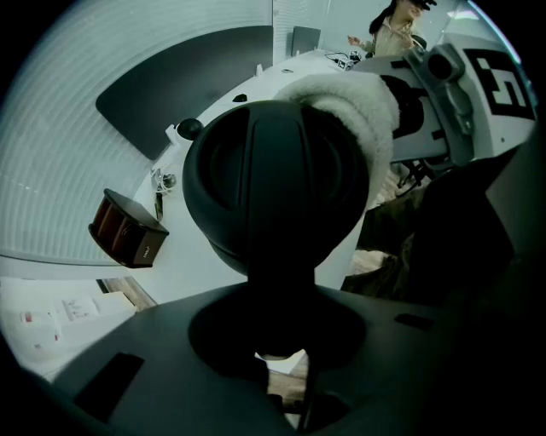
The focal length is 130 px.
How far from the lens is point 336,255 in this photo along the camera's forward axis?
246 mm

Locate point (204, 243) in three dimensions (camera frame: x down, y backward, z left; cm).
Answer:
(5.5, -25.2, 14.3)

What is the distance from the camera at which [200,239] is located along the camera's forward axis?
25.4 cm

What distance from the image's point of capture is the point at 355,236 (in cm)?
25.7

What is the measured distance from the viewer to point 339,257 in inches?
9.64

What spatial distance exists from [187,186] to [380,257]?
1494mm

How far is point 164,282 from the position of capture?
0.745 feet

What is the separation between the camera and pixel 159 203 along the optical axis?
0.266 metres

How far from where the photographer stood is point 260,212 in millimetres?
69

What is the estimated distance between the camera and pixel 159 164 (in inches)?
11.69

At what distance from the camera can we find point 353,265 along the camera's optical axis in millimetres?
980

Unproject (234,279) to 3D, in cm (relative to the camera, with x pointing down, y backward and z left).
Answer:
(12.3, -23.7, 7.5)

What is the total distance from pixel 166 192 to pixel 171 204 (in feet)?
0.115

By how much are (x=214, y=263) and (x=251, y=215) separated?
0.226 m

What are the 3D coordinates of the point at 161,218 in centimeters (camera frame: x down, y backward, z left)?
(0.1, -26.1, 27.1)
